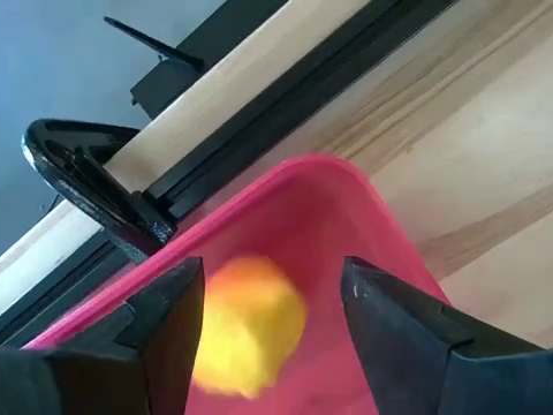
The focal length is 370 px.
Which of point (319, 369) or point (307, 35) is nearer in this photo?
point (307, 35)

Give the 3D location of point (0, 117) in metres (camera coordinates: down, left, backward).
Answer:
(-0.289, 0.878, -1.107)

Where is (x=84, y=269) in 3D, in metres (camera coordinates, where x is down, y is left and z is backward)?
(0.029, 0.092, -0.170)

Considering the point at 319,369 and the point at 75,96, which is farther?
the point at 75,96

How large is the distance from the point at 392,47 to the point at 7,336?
226 mm

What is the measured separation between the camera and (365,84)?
0.544 ft

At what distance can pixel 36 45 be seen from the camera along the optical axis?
1058 millimetres

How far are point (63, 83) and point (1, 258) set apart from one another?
1.08 meters

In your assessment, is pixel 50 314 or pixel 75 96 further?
pixel 75 96

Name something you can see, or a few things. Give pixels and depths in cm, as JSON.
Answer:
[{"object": "yellow lemon", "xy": [243, 323], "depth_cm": 13.7}]

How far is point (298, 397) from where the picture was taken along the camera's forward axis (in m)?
0.19

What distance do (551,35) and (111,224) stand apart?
0.19 m

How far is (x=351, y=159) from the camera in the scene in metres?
0.17

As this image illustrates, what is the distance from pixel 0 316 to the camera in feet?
0.56

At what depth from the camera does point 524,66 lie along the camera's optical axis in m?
0.16

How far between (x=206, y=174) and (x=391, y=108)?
85 millimetres

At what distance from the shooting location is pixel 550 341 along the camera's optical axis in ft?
0.57

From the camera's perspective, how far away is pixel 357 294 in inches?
3.68
